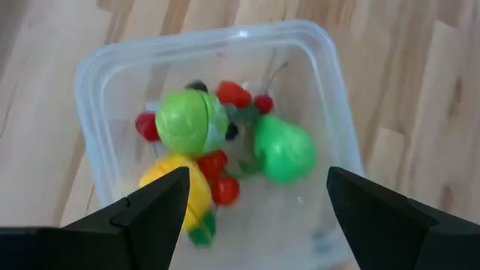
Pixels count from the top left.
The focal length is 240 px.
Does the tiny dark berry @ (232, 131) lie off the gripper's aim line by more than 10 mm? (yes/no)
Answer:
Yes
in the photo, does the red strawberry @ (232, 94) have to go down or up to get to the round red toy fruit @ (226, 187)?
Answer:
Down
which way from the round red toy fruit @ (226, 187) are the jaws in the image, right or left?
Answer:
Right
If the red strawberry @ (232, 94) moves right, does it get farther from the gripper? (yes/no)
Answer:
No
